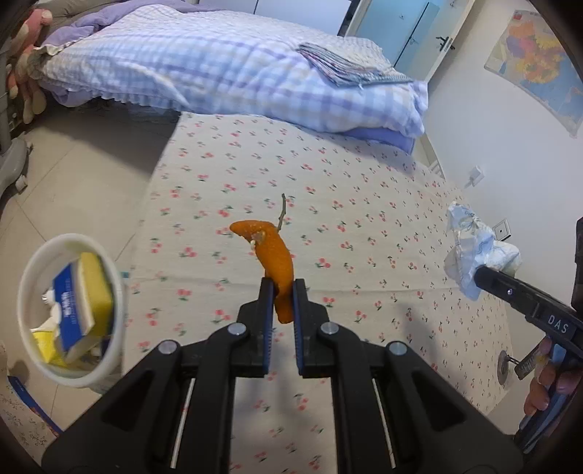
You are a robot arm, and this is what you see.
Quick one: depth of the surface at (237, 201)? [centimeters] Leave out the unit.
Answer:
26.9
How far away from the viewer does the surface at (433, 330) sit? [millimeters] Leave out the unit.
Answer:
243
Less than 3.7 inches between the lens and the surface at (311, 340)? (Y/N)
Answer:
Y.
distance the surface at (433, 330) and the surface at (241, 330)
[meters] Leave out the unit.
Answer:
0.304
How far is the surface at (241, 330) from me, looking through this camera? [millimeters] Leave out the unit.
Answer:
76
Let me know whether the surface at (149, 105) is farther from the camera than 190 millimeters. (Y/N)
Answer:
Y.
